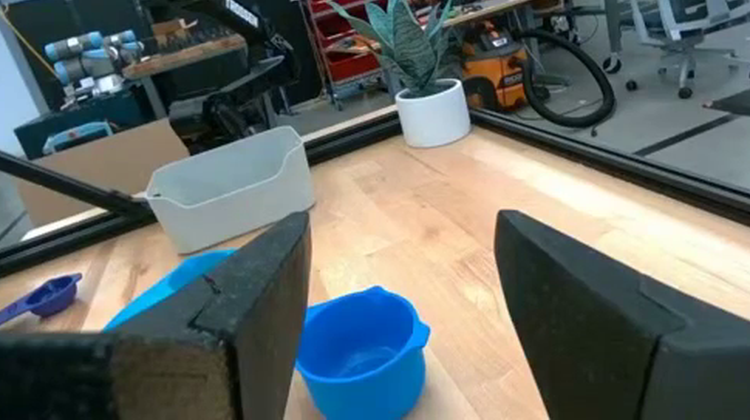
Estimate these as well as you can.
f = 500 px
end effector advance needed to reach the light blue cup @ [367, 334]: 179 mm
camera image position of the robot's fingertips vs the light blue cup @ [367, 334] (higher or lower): higher
